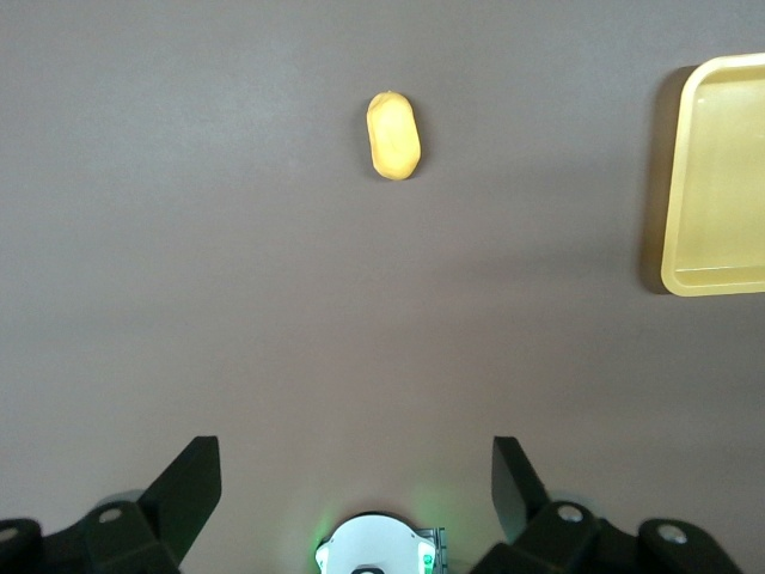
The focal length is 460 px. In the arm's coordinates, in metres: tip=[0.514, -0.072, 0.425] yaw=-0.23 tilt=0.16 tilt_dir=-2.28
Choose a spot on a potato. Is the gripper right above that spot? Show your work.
Potato: pixel (395, 140)
Spot straight below the gripper: (403, 263)
Gap right in the image ≈ -0.004 m
Gap up in the image ≈ 0.143 m
Image right, in the arm's axes = (cos(yaw), sin(yaw)) = (cos(-0.23), sin(-0.23)) = (0.974, -0.228)
Image up, in the arm's axes = (-sin(yaw), cos(yaw)) = (0.228, 0.974)
Move = gap right · image right + gap up · image up = -0.004 · (0.974, -0.228) + 0.143 · (0.228, 0.974) = (0.029, 0.140) m
Goal = tip + move = (0.514, -0.072) + (0.029, 0.140) = (0.543, 0.068) m
Distance to move = √(0.029² + 0.140²) = 0.143 m
Lined up (within 0.02 m)? 0.143 ≥ 0.02, so no
